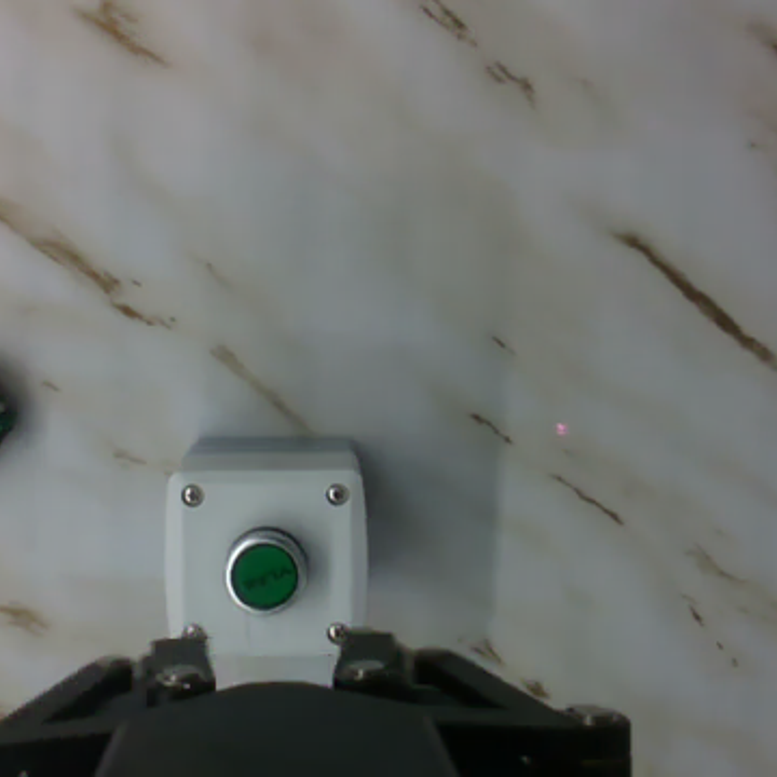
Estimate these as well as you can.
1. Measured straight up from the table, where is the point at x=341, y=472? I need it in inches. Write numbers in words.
Three inches
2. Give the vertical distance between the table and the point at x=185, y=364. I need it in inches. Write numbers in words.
Zero inches
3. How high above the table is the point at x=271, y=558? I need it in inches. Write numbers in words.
Three inches
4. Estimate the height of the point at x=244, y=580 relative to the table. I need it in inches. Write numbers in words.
Three inches
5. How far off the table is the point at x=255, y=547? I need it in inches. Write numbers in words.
Three inches
